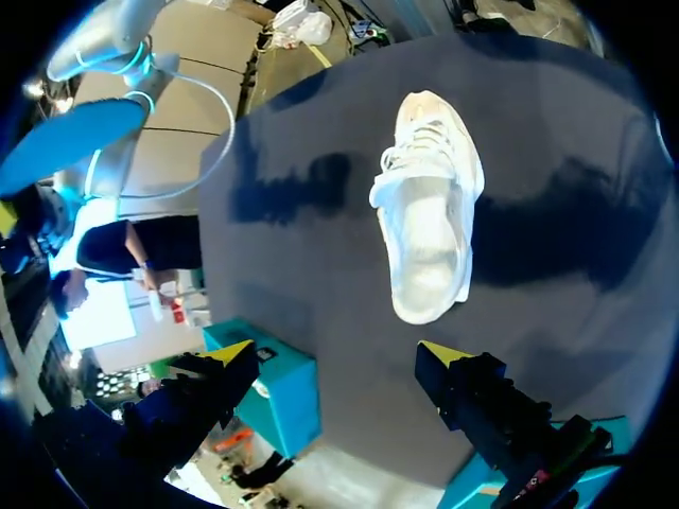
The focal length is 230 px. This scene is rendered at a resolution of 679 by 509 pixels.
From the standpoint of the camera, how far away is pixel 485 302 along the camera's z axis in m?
0.25

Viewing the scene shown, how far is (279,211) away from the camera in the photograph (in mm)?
476

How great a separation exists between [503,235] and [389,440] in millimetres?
472

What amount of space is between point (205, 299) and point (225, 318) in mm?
1130

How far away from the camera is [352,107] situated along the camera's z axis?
1.076 feet

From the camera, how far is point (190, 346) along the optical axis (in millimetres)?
1798

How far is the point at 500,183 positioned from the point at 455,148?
3.34 inches

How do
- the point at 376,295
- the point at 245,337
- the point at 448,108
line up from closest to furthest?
the point at 448,108 < the point at 376,295 < the point at 245,337

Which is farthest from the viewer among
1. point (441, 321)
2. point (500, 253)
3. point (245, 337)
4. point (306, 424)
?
point (245, 337)

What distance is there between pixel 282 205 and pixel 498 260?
1.363 ft

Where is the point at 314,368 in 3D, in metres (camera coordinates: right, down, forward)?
(-0.053, 0.252, 0.474)

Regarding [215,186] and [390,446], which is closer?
[390,446]

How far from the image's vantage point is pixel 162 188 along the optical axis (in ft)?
4.62

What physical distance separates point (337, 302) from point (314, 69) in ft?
5.63

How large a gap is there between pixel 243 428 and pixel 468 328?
3173 mm

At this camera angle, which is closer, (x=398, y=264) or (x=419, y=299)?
(x=419, y=299)

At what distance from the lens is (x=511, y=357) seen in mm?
228

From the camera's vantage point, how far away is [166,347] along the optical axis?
5.199 ft

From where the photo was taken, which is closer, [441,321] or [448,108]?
[448,108]

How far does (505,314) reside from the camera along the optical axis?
0.23 m

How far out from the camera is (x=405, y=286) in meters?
0.23

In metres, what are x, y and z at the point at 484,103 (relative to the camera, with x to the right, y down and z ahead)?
(0.204, -0.217, 0.204)

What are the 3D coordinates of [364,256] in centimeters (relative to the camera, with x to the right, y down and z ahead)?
(4.3, -0.6, 36.2)
